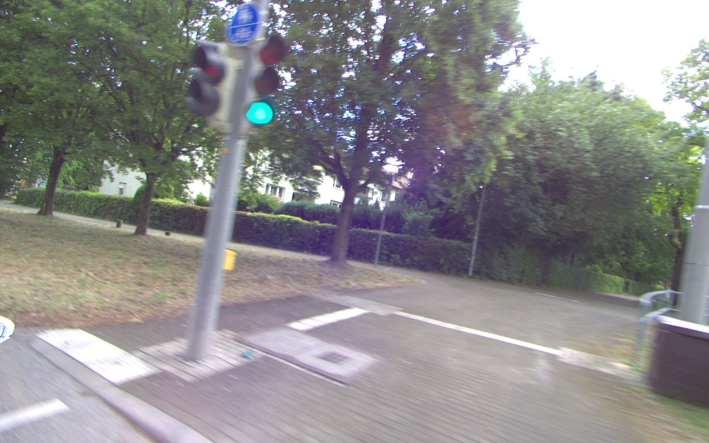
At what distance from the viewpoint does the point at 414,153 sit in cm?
871

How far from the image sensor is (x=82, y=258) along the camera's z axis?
7.24 m

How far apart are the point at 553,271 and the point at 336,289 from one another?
1716 centimetres

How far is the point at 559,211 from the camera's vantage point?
49.4 ft

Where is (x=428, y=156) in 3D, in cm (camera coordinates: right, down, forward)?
(164, -163, 825)

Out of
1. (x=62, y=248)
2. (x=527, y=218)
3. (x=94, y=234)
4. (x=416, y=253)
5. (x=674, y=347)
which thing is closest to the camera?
(x=674, y=347)

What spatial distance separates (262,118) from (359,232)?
13753 millimetres

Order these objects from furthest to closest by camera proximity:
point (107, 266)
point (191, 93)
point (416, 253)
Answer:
1. point (416, 253)
2. point (107, 266)
3. point (191, 93)

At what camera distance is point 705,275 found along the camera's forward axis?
6.94 metres

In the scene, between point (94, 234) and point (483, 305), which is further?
point (94, 234)

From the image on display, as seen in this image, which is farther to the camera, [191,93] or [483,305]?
[483,305]

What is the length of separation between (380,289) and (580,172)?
1113cm

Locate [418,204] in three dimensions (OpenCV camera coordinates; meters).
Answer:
(3.27, -1.37, 19.18)

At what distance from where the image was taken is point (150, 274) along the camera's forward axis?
22.2 feet

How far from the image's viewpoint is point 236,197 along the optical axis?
146 inches

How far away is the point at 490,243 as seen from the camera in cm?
1598

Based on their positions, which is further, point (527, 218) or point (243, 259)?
point (527, 218)

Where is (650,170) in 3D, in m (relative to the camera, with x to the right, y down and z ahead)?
(12.27, -2.45, 15.21)

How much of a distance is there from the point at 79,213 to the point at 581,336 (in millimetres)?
28363

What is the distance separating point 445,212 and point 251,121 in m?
16.1

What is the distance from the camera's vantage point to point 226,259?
3.72 metres

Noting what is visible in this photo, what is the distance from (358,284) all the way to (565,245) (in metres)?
13.0

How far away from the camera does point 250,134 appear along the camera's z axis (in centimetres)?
358
